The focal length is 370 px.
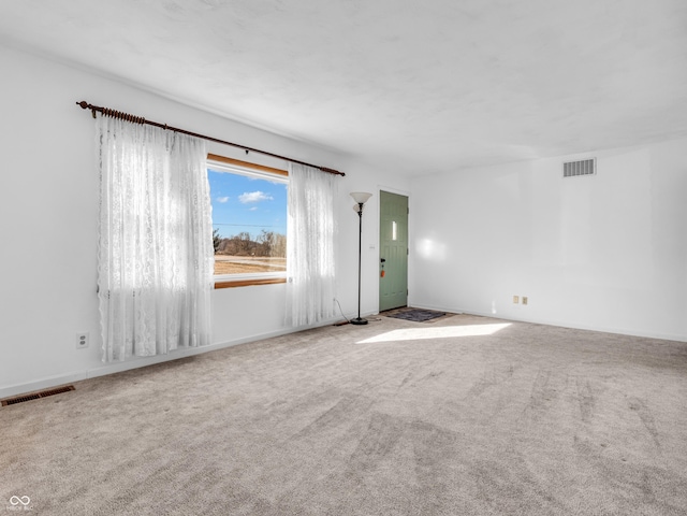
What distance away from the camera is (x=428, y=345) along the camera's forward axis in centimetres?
430

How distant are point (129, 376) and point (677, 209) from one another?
6.43m

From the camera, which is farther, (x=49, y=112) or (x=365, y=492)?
(x=49, y=112)

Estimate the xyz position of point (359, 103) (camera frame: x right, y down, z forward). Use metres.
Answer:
(0.16, -1.53, 3.64)

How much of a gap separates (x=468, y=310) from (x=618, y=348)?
7.95ft

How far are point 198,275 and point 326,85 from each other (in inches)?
86.5

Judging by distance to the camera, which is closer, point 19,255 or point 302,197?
point 19,255

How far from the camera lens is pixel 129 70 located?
9.89 feet

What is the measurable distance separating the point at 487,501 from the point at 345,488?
0.64 m

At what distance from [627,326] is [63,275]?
6468mm

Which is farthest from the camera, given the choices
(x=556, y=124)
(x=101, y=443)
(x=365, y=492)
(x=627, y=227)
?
(x=627, y=227)

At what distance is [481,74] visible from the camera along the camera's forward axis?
119 inches

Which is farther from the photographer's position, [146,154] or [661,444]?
[146,154]

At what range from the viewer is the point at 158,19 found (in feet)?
7.65

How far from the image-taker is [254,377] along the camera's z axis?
3.18 meters

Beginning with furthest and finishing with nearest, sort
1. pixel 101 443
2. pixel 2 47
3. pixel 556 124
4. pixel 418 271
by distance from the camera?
pixel 418 271 > pixel 556 124 > pixel 2 47 > pixel 101 443

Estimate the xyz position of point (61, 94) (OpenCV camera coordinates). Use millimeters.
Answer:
(-2263, -1315, 2936)

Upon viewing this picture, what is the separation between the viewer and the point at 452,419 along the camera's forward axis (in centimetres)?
242

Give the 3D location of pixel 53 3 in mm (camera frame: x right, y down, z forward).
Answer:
(-1759, -1538, 2215)

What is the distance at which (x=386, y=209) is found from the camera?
6566 mm

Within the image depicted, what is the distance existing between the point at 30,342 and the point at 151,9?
8.36 ft

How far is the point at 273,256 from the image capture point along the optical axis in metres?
4.94

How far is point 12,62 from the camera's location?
2.70m
